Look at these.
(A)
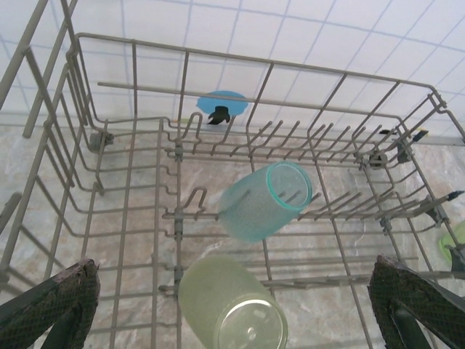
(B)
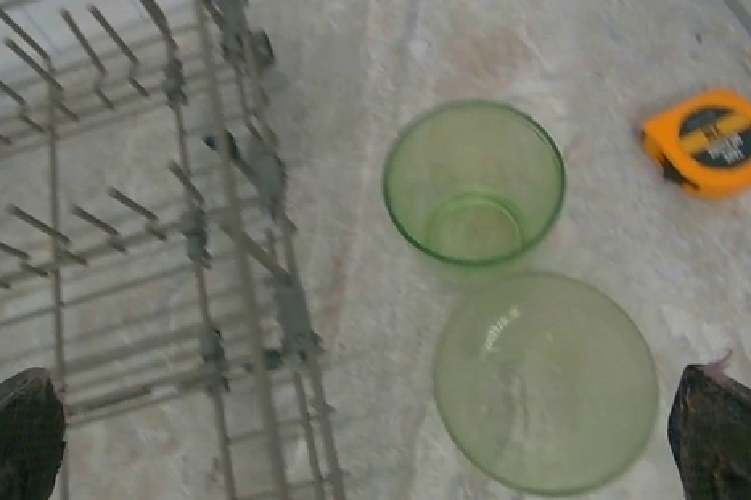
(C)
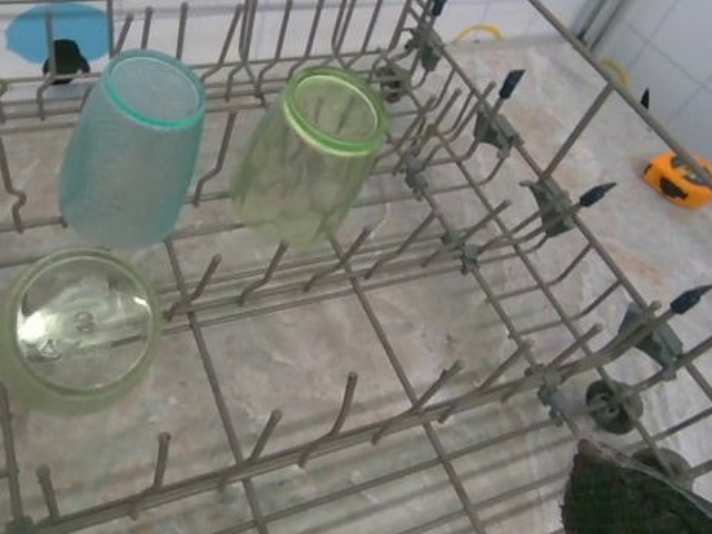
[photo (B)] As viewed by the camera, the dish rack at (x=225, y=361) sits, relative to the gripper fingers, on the left.
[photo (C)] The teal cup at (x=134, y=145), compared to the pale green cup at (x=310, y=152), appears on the left side in the image.
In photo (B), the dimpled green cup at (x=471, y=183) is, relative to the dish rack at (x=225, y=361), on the right.
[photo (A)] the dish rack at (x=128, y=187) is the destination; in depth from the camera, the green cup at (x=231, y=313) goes farther
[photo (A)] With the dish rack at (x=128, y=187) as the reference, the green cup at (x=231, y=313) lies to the right in the picture.
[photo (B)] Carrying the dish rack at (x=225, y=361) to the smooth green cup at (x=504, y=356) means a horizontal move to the right in the frame.
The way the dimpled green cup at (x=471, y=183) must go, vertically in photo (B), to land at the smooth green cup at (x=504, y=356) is down.
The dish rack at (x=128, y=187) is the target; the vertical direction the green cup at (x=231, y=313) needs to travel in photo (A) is up.
